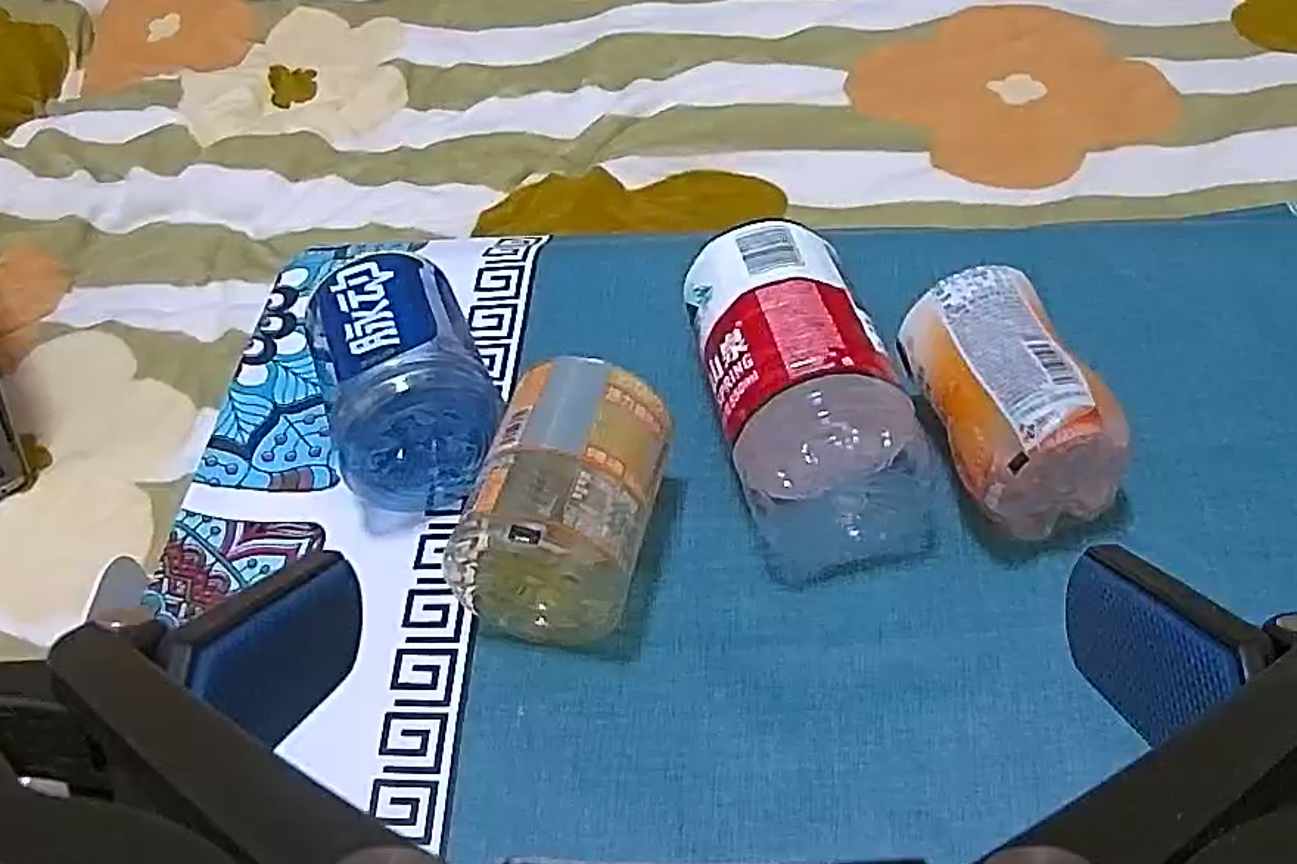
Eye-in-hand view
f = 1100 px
Between the blue cup @ column 401, row 379 and the red cup @ column 811, row 397, which has the smaller pixel column number, counting from the image's left edge: the blue cup @ column 401, row 379 or the red cup @ column 811, row 397? The blue cup
If every pixel's x were replaced by width minus x, which side would the blue cup @ column 401, row 379 land on, right or left? Right
If the picture were rotated 90 degrees clockwise, would the yellow cup @ column 563, row 500 appear below or above the orange cup @ column 1013, row 394? Above
If you tore the picture into two strips with a vertical tear separating the orange cup @ column 1013, row 394 from the yellow cup @ column 563, row 500, which strip would the yellow cup @ column 563, row 500 be on, the right or left strip? Left
